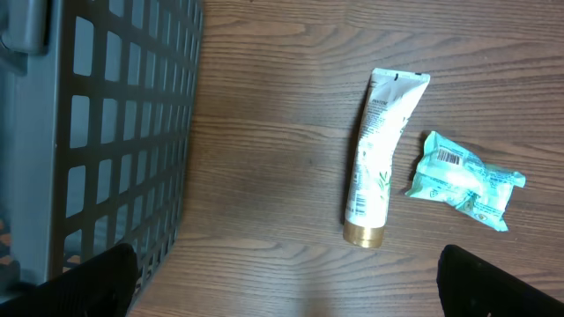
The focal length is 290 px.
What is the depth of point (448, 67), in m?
0.346
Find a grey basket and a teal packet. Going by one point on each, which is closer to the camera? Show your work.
Grey basket: pixel (97, 111), depth ≈ 15.4 cm
Teal packet: pixel (461, 181), depth ≈ 32.2 cm
Compare the depths: 15.4 < 32.2
Closer: grey basket
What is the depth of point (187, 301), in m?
0.412
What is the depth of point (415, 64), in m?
0.348
